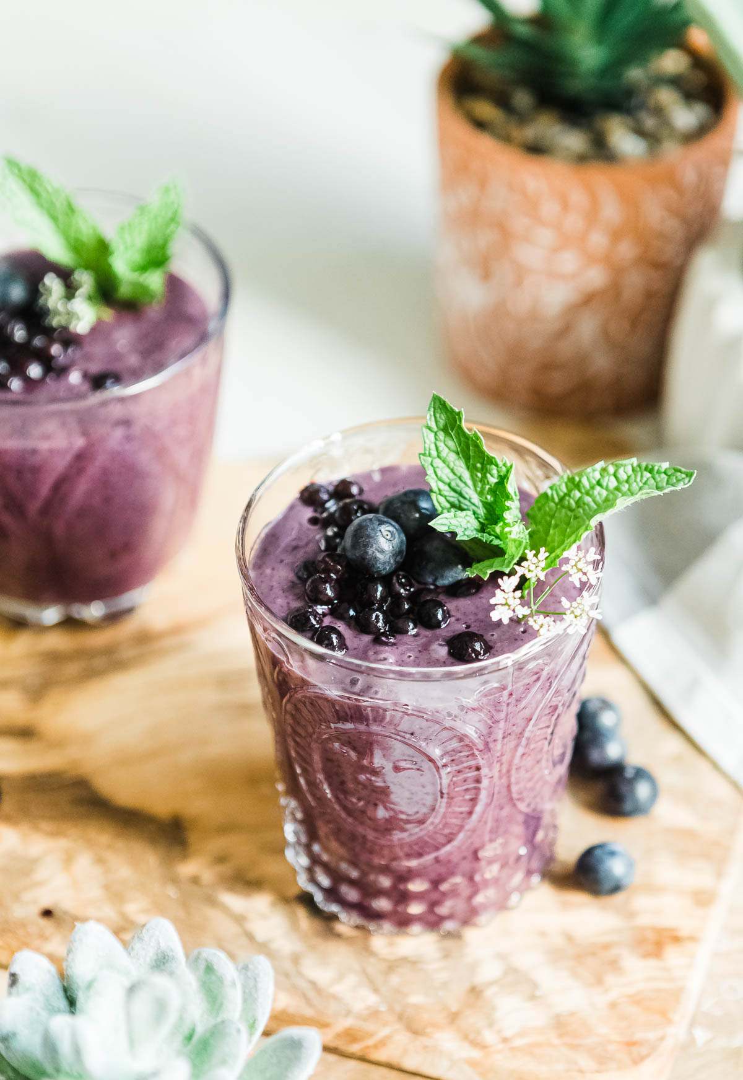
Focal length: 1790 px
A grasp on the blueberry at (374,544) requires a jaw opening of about 0.6 in.
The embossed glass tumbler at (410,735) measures 2.8 in across.
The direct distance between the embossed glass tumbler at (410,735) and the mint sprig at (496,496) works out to 2.3 in.
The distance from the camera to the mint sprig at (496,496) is 16.1 in.
